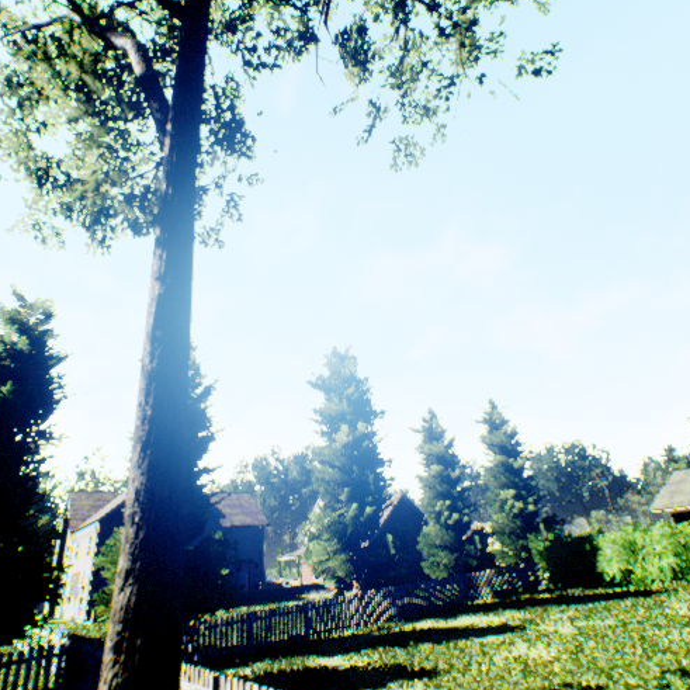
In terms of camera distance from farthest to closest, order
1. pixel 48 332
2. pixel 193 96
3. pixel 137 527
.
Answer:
pixel 48 332 → pixel 193 96 → pixel 137 527

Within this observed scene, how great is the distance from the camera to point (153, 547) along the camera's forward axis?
185 inches

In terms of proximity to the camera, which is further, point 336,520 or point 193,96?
point 336,520

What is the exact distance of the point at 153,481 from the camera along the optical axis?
4.95 metres

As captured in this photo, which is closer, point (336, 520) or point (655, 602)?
point (655, 602)

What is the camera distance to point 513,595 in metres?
25.5

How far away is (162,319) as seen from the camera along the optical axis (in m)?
5.62

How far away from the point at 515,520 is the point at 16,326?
30870mm

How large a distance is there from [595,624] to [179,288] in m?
17.1

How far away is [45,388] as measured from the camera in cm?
1469

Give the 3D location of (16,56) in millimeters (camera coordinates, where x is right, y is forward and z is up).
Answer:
(-8006, 10385, 7015)

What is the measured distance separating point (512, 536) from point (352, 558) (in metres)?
15.2

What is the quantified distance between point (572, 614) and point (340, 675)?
10.4 meters

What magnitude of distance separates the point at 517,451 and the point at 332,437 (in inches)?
633

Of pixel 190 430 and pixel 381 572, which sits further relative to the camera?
pixel 381 572

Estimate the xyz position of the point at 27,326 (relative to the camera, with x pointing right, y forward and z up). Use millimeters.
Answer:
(-11472, 15962, 687)

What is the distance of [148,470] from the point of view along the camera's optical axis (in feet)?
16.3

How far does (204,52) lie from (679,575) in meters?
29.4

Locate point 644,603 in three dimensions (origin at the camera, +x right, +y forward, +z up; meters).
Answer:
(11.70, 18.48, -10.07)

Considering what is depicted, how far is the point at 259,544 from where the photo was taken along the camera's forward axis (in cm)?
5414

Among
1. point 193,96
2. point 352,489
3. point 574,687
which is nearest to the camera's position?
point 193,96

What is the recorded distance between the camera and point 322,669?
13.1 m

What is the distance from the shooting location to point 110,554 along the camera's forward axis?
1675 cm
